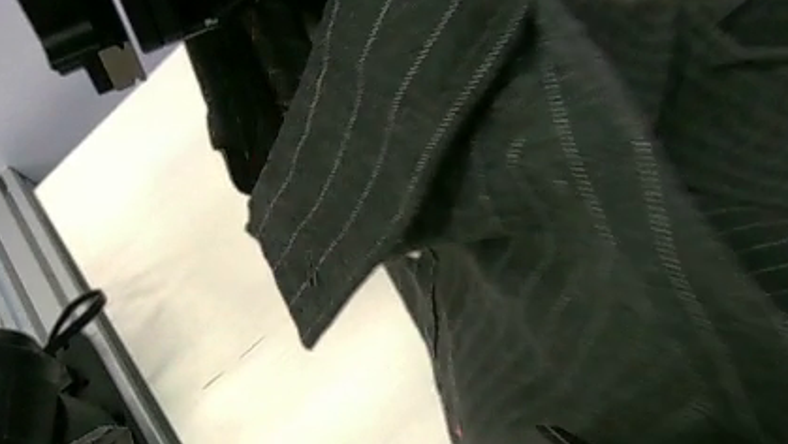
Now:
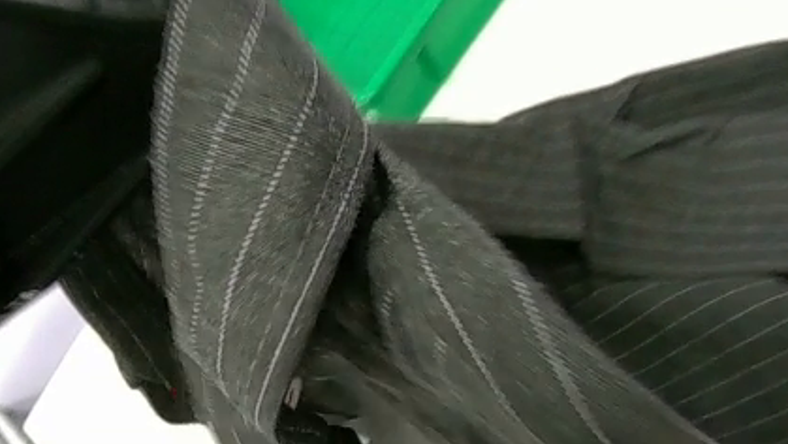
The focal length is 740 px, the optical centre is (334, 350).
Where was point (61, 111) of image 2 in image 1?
out of view
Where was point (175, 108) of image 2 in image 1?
moved
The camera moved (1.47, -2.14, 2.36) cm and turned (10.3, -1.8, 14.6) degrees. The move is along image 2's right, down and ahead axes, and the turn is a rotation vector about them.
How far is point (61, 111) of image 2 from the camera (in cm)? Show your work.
Same point in image 1: out of view, so can't triangulate
Depth ≈ 14.1 cm
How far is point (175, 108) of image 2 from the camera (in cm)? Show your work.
Same point in image 1: it moved, so can't triangulate
Depth ≈ 11.9 cm
